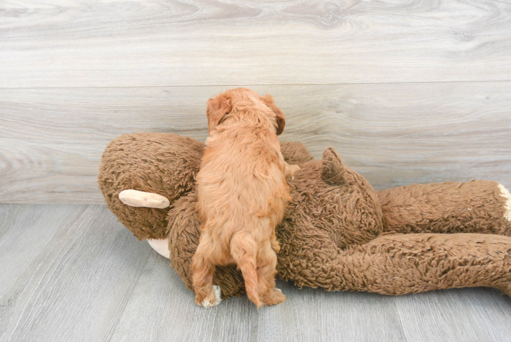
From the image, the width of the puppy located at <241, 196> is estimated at 13 cm.
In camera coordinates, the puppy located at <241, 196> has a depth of 65 cm.
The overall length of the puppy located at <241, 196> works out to 30 cm.
